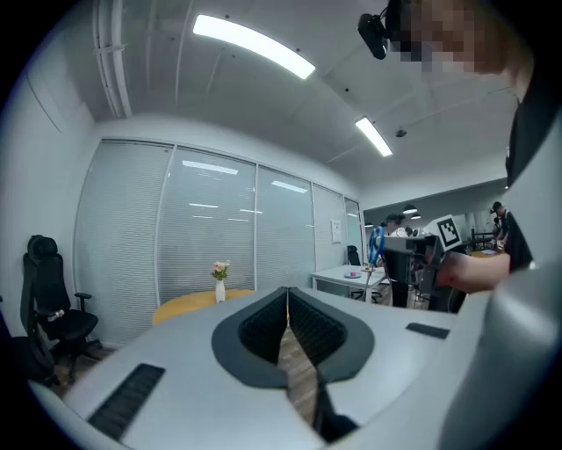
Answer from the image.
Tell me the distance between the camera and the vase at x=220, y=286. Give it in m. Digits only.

0.9

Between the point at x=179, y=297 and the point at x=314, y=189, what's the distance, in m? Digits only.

2.5

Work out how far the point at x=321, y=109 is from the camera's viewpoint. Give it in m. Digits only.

1.9

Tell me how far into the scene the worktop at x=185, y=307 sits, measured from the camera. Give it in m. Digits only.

0.8

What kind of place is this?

An indoor office or lab

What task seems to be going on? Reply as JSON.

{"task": "holding or demonstrating hand-held grippers", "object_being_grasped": null}

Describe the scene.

A fisheye view looks past a gripper's dark jaws into a bright room with frosted or blind-covered glass panels and strip lights on the ceiling. A white vase of flowers stands by a yellowish table, with a black office chair to the left. On the right, a person wearing something on their head holds a device with a black-and-white square marker, and other people are visible in the background.

